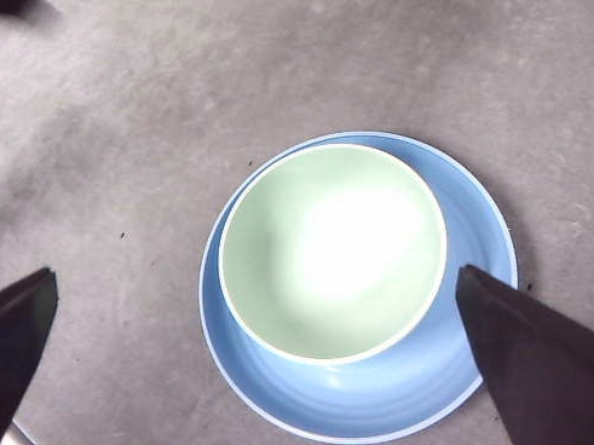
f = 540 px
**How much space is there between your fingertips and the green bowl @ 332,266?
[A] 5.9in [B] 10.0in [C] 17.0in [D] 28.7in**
B

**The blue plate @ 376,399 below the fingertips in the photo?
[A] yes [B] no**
A

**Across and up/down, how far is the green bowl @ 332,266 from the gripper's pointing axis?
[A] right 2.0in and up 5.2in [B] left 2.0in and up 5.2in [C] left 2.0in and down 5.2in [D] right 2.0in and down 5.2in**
D

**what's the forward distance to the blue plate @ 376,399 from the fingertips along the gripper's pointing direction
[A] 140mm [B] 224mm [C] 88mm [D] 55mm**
A

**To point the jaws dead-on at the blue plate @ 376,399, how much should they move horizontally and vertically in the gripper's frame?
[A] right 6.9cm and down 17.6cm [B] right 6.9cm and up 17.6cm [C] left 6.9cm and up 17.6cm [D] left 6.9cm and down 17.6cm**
A

